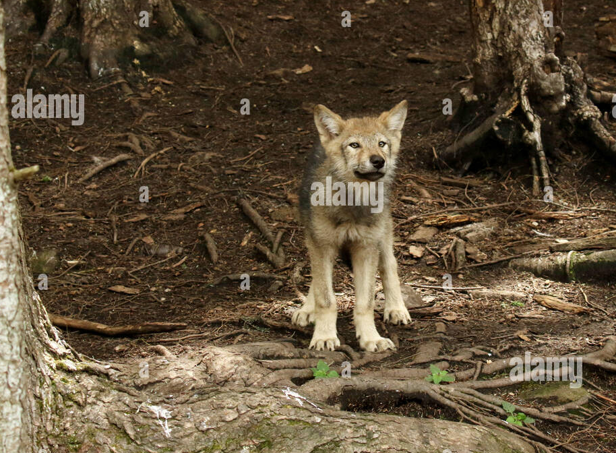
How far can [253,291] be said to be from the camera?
6.95m

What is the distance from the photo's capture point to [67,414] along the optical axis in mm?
3882

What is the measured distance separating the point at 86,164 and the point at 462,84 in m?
4.74

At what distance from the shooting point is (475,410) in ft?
15.4

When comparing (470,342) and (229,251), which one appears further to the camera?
(229,251)

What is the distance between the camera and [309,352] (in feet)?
18.5

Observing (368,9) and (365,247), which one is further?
(368,9)

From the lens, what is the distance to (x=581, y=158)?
827 cm

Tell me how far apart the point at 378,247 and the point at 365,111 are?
3708 millimetres

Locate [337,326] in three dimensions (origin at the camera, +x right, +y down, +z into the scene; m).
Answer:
(0.24, 0.80, 6.40)

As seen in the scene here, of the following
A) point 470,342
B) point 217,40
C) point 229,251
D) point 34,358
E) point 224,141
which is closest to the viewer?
point 34,358

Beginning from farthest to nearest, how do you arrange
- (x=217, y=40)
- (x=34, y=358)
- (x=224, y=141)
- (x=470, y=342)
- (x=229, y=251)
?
(x=217, y=40), (x=224, y=141), (x=229, y=251), (x=470, y=342), (x=34, y=358)

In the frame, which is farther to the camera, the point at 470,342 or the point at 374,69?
the point at 374,69

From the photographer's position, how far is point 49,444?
12.4ft

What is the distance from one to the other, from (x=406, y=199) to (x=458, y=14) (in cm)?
536

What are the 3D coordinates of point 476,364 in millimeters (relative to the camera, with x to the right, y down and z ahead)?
(1125, 919, 5267)

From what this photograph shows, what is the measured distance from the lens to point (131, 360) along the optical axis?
4.89 metres

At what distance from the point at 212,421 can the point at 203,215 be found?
13.9 feet

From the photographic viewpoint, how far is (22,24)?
1043cm

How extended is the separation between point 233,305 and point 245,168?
2598 mm

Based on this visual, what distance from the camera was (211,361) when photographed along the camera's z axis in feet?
15.8

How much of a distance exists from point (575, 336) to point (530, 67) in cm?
352

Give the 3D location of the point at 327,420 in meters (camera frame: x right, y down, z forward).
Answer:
(0.10, 1.00, 4.12)
